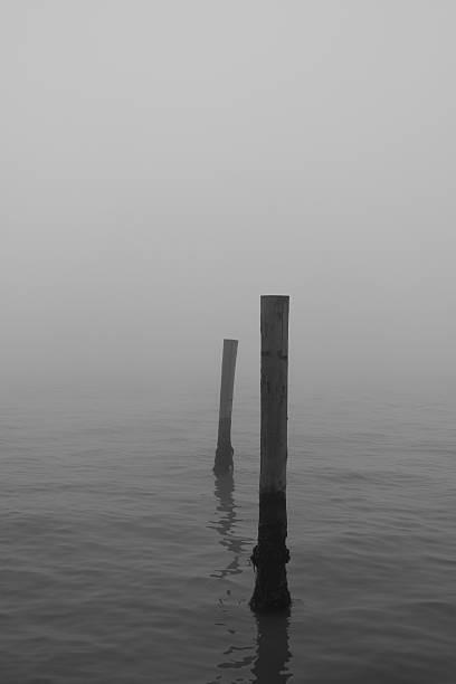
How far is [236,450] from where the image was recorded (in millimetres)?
22297

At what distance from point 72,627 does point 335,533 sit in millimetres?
5432

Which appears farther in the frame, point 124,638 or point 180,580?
point 180,580

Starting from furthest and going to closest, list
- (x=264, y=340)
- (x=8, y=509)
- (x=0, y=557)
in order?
(x=8, y=509) > (x=0, y=557) > (x=264, y=340)

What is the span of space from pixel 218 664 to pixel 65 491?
8.75 metres

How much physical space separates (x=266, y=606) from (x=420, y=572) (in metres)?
2.81

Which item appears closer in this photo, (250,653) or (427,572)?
(250,653)

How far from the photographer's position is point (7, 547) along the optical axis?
37.8 ft

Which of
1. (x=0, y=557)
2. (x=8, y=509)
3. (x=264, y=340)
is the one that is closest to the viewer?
(x=264, y=340)

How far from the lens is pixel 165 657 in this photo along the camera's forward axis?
7.85m

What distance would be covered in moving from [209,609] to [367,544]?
3.73 metres

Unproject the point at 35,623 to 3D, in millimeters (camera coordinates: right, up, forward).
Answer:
(-2266, -3304, 8594)

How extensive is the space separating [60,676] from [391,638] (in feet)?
12.1

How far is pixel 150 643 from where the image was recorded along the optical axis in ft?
26.9

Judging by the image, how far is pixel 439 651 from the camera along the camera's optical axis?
808 cm

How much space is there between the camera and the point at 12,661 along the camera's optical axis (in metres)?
7.74

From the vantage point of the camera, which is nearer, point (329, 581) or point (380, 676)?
point (380, 676)

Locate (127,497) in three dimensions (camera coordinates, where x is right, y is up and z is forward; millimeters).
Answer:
(-2078, -3239, 15188)

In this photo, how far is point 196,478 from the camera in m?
17.4

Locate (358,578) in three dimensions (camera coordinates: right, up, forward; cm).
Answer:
(184, -333, 1030)

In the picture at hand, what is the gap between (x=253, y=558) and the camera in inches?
360

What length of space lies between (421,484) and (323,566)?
688cm

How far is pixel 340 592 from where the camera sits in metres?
9.73
